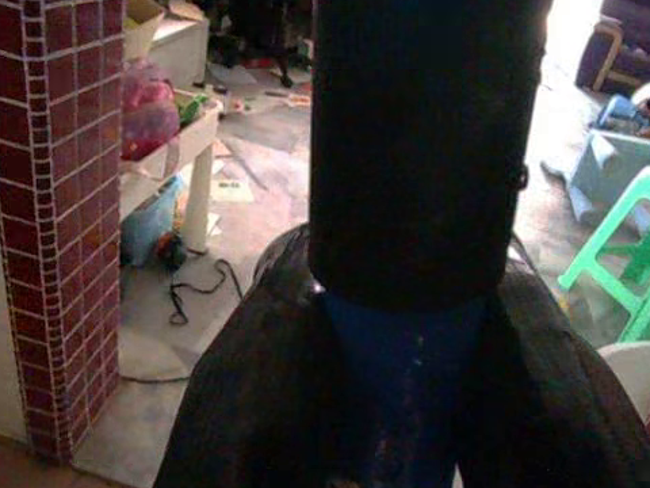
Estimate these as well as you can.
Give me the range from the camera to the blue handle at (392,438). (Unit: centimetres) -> 7.4
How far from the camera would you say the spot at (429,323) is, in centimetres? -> 6.6
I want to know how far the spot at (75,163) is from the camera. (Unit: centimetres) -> 65.5
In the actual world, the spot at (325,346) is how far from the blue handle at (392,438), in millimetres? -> 17
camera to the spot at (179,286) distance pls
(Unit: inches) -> 51.1
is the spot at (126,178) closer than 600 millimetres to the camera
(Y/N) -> N
